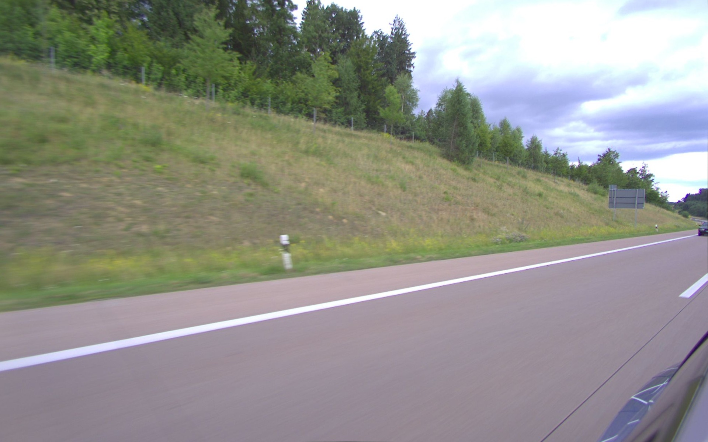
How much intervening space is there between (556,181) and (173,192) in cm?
6553

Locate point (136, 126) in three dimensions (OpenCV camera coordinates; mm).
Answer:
(-11082, -4528, 19033)

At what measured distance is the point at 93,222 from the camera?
11.6 m

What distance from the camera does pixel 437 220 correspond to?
74.4 ft

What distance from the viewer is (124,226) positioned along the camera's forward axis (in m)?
12.0

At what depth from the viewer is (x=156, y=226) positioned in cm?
1241

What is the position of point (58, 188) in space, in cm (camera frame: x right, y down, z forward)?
(-982, -91, 1235)

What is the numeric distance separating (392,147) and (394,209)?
15676mm

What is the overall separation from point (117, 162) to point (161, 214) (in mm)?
4014

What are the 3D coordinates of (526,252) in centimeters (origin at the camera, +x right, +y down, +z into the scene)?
(762, 149, 1579)

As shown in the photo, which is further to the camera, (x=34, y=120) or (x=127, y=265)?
(x=34, y=120)

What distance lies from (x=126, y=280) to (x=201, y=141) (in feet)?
44.4

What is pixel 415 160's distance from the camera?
35874 mm

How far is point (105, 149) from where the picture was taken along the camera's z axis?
15.9m

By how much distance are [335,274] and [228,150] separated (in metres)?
14.3

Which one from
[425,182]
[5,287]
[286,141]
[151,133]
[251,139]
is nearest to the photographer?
[5,287]

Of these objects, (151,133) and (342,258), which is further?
(151,133)

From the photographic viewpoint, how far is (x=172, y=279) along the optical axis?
8.25 m

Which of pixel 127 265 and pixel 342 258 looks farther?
pixel 342 258

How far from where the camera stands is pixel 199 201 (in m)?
14.9

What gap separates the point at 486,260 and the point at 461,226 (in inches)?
443

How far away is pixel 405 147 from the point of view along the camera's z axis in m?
40.8

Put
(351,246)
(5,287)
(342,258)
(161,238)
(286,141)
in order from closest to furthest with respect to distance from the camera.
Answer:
(5,287) → (161,238) → (342,258) → (351,246) → (286,141)
